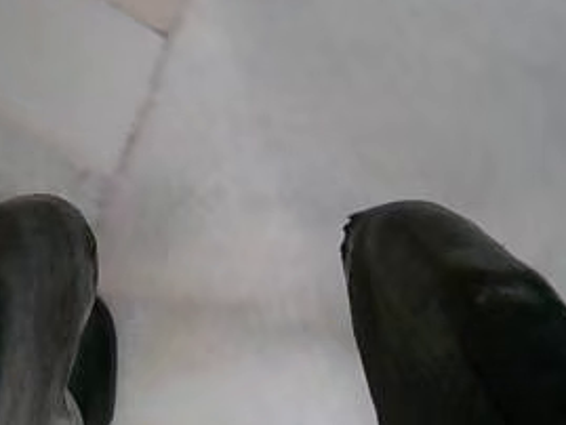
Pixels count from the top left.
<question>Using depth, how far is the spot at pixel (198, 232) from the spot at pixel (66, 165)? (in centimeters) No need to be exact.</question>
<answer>about 11 cm</answer>
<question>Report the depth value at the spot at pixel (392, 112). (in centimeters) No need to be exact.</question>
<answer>about 66 cm</answer>
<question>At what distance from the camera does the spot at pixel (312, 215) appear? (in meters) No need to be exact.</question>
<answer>about 0.65 m</answer>
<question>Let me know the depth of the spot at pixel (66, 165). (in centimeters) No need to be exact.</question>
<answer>about 62 cm</answer>
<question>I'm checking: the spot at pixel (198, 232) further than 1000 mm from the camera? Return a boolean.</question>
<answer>false</answer>
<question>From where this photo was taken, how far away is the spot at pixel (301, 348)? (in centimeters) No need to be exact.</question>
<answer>about 66 cm</answer>
